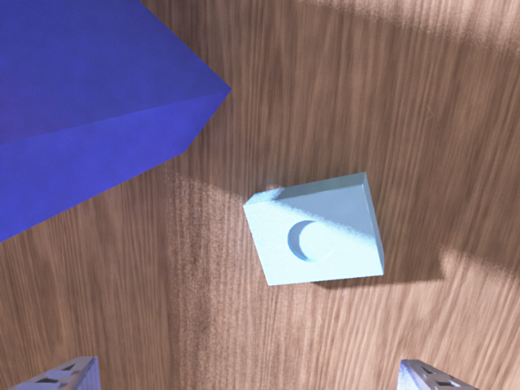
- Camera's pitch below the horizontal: 63 degrees
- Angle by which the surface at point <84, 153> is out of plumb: 0 degrees
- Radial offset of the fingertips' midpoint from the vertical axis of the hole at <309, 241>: 0.1 cm
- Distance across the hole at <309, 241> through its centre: 2.5 cm
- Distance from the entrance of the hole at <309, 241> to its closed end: 0.4 cm
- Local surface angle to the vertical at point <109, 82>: 0 degrees
